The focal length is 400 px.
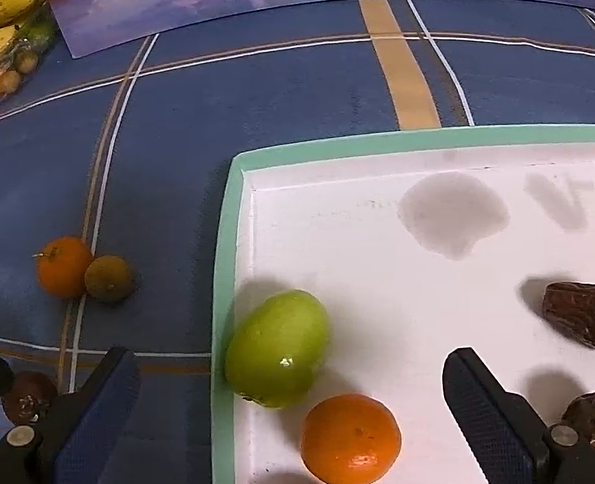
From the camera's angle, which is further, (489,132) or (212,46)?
(212,46)

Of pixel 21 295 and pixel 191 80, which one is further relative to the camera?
pixel 191 80

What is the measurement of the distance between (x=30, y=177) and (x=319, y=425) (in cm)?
27.8

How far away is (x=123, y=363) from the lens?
97mm

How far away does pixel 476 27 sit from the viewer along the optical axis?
0.273m

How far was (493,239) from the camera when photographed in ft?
0.627

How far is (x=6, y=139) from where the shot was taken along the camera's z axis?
0.296m

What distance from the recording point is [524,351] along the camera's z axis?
16.3cm

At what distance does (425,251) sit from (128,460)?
0.596 feet

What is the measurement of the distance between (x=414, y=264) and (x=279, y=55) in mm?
189

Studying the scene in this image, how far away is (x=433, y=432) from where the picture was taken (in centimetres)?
15.4

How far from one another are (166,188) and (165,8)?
0.204m

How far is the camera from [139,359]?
0.189 metres

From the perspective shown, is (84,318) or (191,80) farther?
(191,80)

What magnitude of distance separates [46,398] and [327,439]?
145 millimetres

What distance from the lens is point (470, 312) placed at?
0.176 metres

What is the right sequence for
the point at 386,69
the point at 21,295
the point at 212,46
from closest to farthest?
the point at 21,295 < the point at 386,69 < the point at 212,46

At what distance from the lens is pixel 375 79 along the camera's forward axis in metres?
0.249

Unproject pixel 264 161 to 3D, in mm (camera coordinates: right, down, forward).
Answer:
(-17, -42, 205)

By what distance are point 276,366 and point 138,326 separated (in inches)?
3.63

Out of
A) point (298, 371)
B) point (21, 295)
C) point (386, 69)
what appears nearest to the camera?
point (298, 371)

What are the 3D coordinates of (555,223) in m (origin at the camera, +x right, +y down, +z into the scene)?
(0.143, -0.010, 0.189)

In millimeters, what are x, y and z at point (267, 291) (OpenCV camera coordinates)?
(-15, 24, 196)
